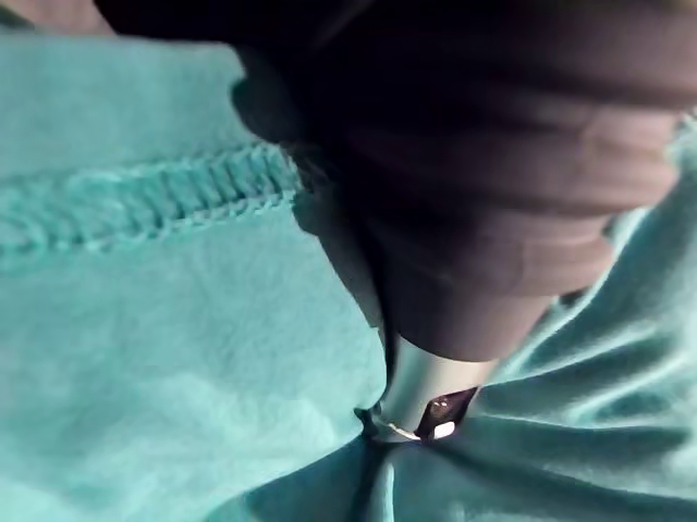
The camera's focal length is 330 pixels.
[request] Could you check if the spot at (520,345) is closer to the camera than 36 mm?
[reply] No.
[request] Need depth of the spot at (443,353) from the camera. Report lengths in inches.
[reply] About 2.9 in.
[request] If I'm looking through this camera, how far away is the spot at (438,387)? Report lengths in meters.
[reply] About 0.081 m.
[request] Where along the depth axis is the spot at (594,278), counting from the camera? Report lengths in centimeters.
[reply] About 6.2 cm.
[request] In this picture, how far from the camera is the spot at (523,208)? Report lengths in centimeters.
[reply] About 5.1 cm.
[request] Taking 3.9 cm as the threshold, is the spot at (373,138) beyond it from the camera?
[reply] Yes.
